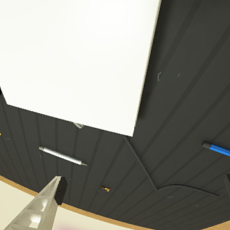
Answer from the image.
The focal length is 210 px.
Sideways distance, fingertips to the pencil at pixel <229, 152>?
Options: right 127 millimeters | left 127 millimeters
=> right 127 millimeters
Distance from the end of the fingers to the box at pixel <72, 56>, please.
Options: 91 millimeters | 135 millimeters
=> 135 millimeters
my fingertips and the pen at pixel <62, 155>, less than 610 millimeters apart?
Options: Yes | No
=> Yes
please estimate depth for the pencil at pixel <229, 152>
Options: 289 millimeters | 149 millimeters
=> 289 millimeters
